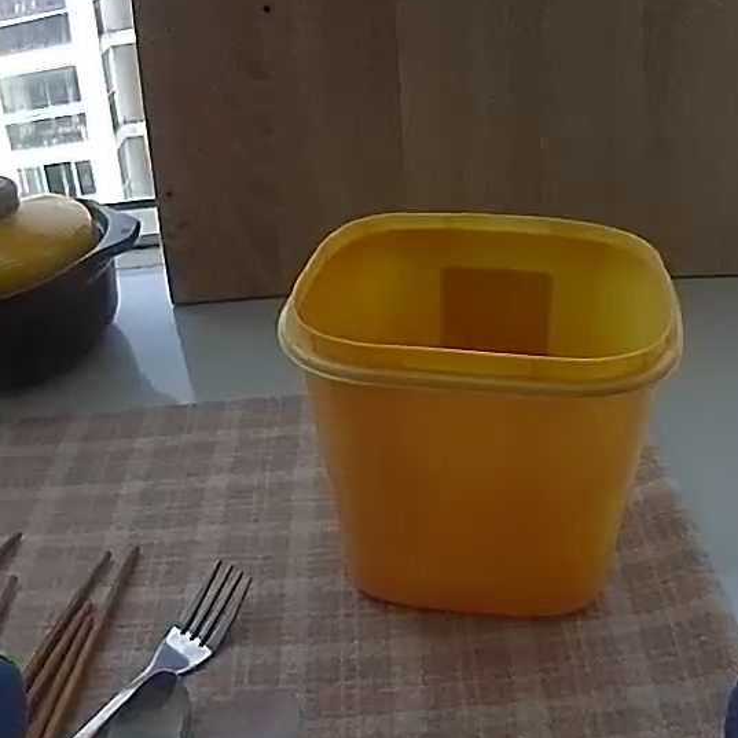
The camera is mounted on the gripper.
If I add a logo on one half, which half keeps it off the part of the yellow container located at [481, 358], right or left?

left

Left or right: which direction should I push the fork located at [198, 631] to widen its gap from the photo's centre line?

left

